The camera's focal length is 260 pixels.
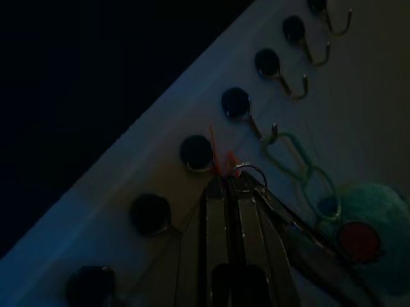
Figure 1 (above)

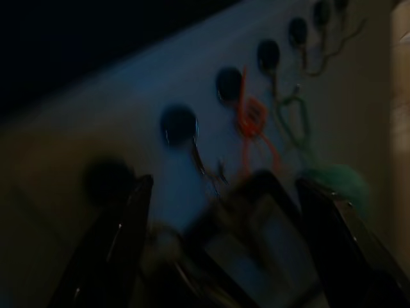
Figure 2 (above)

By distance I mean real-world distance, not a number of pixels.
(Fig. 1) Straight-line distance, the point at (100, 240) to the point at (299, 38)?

approx. 17.4cm

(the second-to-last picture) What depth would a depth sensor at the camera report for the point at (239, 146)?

approx. 14.7cm

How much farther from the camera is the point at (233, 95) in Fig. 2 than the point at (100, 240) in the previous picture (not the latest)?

3.0cm

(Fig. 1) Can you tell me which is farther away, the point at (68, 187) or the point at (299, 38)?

the point at (299, 38)

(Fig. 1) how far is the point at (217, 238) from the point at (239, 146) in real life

approx. 8.0cm

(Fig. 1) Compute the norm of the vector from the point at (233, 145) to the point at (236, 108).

approx. 2.2cm

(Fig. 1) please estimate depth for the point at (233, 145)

approx. 14.6cm

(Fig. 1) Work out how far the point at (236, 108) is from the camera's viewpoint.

approx. 14.9cm

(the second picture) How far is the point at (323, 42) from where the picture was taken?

approx. 18.9cm

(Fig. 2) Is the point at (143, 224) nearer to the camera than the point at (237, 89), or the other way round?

the point at (143, 224)

